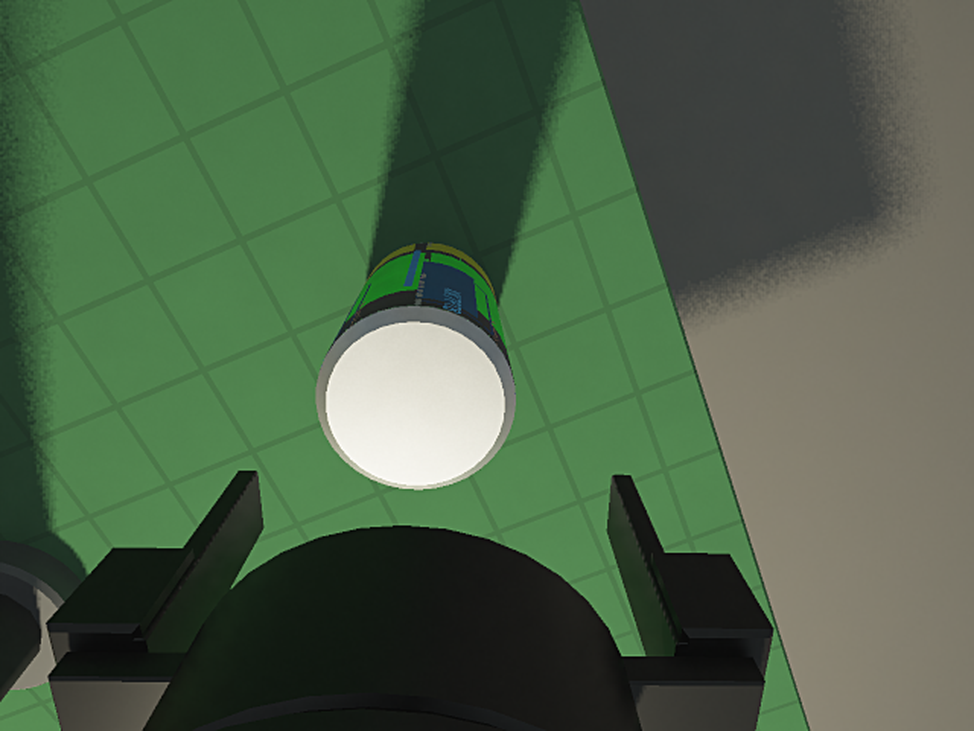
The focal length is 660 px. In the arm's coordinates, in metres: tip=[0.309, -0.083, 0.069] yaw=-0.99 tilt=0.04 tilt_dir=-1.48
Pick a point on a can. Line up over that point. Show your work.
Can: at (419, 372)
Where the gripper would land: (440, 406)
Offset right in the image ≈ -0.007 m
Offset up in the image ≈ 0.012 m
Image right, in the arm's axes = (cos(yaw), sin(yaw)) = (cos(-0.99), sin(-0.99)) = (0.549, -0.836)
Image up, in the arm's axes = (-sin(yaw), cos(yaw)) = (0.836, 0.549)
Move = offset right · image right + offset up · image up = -0.007 · (0.549, -0.836) + 0.012 · (0.836, 0.549) = (0.006, 0.012) m
Target = tip + move = (0.309, -0.083) + (0.006, 0.012) = (0.315, -0.071) m
Length of the move = √(0.006² + 0.012²) = 0.013 m
Lined up already (within 0.02 m)? 0.013 < 0.02, so yes
